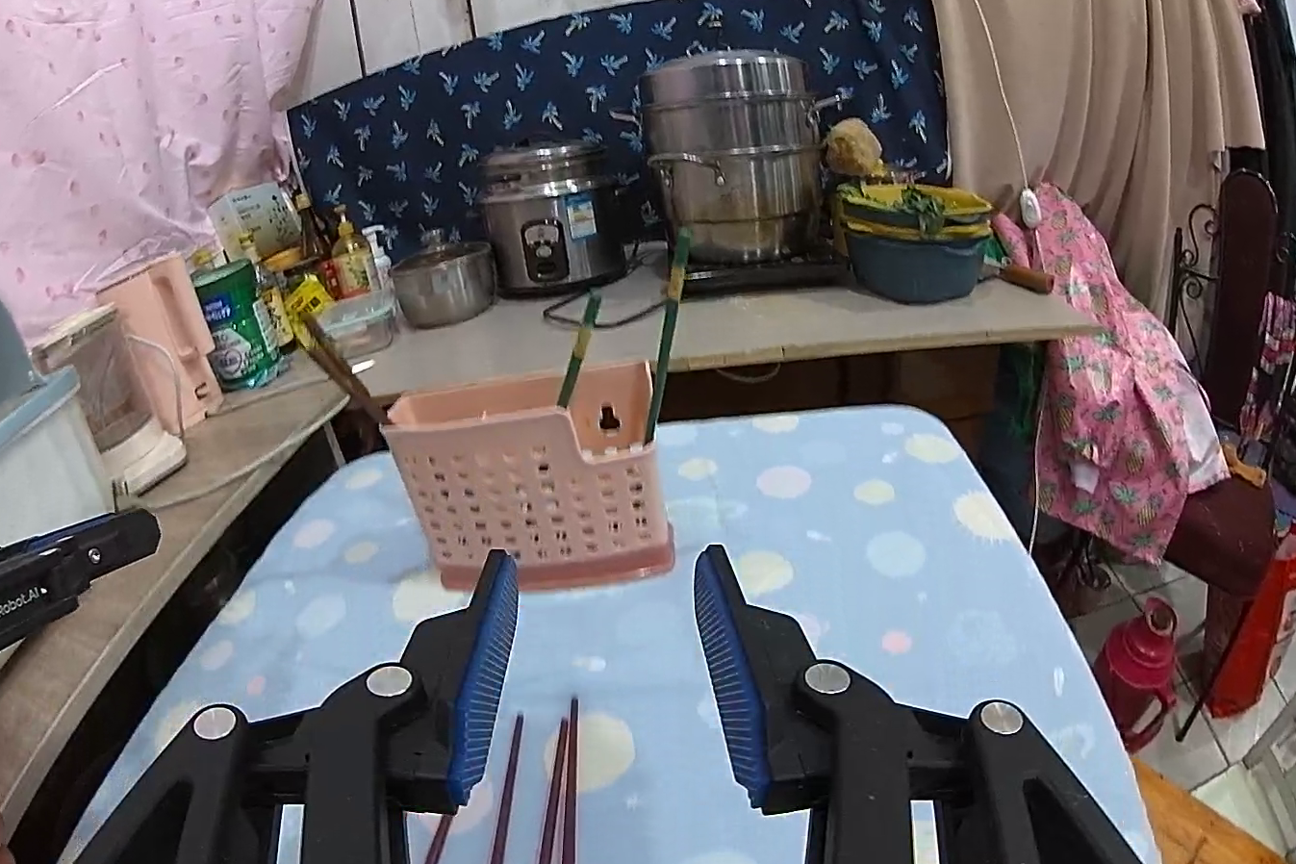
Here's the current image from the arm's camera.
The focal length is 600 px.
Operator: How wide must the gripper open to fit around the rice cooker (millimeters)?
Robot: 227 mm
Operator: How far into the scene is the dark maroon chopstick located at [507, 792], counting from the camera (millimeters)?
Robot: 281 mm
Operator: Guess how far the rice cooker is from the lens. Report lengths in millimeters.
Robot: 929 mm
